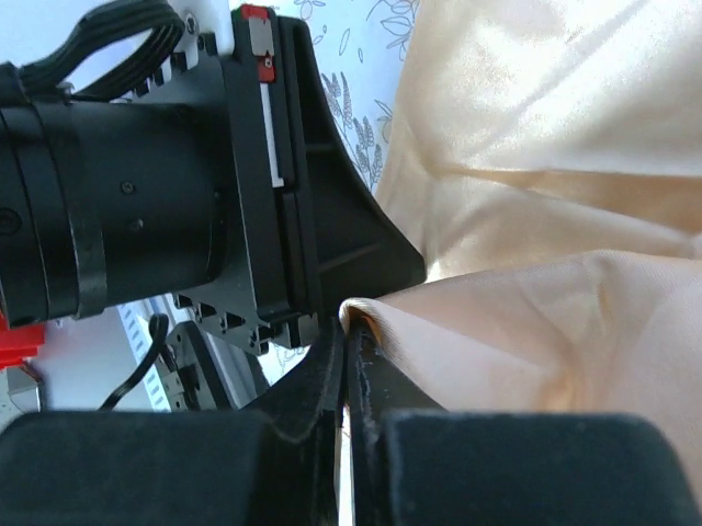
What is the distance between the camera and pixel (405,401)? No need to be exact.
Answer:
0.08 meters
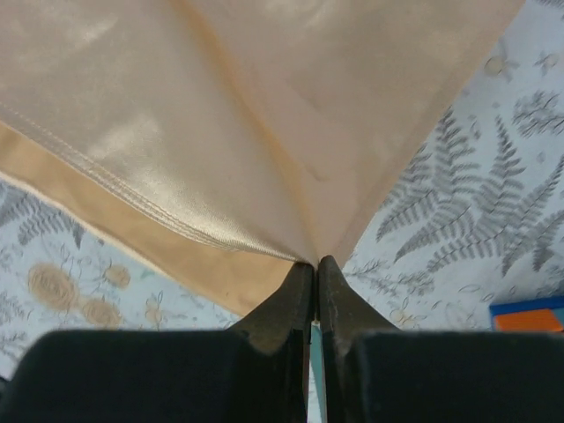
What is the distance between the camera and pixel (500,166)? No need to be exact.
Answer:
0.20 meters
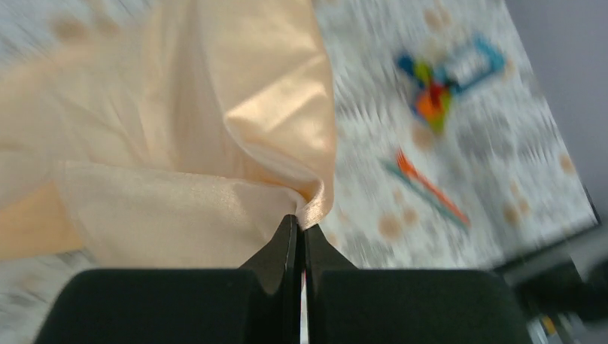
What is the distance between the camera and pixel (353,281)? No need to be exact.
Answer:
0.03 meters
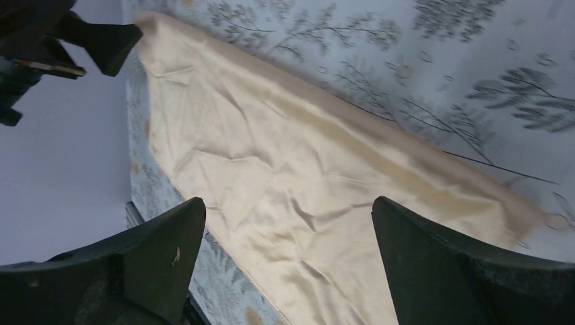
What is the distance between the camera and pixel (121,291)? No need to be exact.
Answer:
0.08 meters
